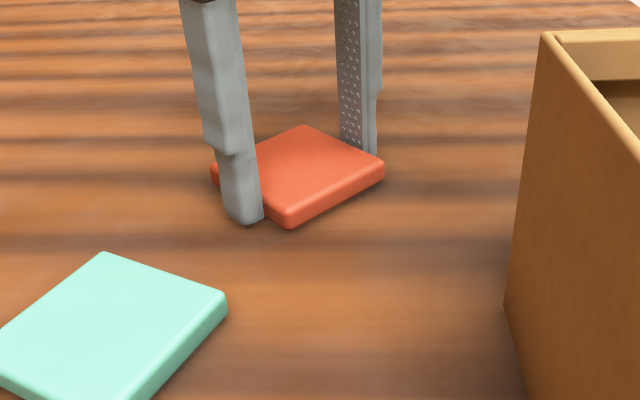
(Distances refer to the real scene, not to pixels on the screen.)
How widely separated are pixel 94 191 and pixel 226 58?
0.12 metres

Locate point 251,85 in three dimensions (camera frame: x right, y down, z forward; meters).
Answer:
(-0.046, -0.078, 0.409)

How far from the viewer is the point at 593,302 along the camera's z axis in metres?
0.13

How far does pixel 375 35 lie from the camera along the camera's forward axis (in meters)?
0.27

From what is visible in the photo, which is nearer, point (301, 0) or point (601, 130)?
point (601, 130)

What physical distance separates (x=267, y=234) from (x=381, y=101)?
147mm

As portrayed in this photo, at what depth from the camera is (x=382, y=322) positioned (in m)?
0.21

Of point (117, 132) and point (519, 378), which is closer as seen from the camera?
point (519, 378)

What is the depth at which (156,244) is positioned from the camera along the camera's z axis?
26.2 cm

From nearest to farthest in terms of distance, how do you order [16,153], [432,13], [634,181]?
[634,181] → [16,153] → [432,13]

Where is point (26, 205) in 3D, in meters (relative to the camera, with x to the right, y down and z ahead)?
(-0.144, 0.003, 0.296)

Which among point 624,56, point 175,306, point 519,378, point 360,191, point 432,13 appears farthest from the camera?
point 432,13

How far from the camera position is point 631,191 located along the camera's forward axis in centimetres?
10.8

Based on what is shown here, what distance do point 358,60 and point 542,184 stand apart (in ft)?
0.44

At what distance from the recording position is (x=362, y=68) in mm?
276

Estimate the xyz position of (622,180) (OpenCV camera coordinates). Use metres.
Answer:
(0.056, -0.004, 0.111)

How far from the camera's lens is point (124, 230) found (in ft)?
0.89

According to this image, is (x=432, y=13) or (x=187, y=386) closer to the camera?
(x=187, y=386)

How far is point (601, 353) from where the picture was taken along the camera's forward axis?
12.3 cm

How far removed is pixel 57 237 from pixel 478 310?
7.26 inches

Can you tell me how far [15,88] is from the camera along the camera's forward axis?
1.416 ft

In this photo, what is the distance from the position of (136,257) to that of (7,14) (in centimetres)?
47.6

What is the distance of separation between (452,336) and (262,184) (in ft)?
0.37
